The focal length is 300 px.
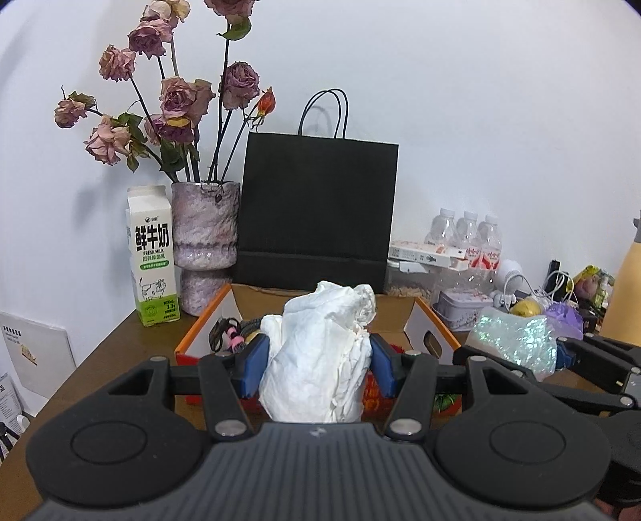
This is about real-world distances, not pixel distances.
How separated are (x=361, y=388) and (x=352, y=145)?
1.362 ft

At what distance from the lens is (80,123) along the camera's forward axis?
480 millimetres

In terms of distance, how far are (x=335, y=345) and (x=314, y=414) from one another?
0.109ft

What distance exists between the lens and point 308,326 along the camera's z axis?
0.14m

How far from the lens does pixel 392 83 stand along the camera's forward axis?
0.53 m

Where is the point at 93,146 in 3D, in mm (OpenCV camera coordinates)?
(-309, -166, 298)

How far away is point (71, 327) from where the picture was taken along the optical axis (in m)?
0.61

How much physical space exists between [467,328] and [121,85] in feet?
2.99

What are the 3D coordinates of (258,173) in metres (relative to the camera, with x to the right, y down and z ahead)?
(-0.097, -0.151, 0.461)

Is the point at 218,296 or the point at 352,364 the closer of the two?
the point at 352,364

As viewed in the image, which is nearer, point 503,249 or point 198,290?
point 198,290

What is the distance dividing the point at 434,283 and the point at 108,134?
0.60m

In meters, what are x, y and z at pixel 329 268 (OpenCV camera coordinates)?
(0.018, 0.002, 0.502)

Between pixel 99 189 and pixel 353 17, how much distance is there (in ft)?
2.24

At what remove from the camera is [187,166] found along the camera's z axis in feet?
1.42

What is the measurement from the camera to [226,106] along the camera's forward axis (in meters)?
0.37

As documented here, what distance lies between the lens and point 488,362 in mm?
90

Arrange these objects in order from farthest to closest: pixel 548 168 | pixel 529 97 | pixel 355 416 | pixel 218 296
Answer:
pixel 548 168 > pixel 529 97 > pixel 218 296 > pixel 355 416

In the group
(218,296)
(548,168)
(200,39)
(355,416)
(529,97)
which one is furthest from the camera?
(548,168)

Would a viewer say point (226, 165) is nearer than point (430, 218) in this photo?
Yes

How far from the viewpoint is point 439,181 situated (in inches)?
23.21

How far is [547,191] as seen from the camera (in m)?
0.61

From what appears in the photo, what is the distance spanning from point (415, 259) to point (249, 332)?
0.31 meters
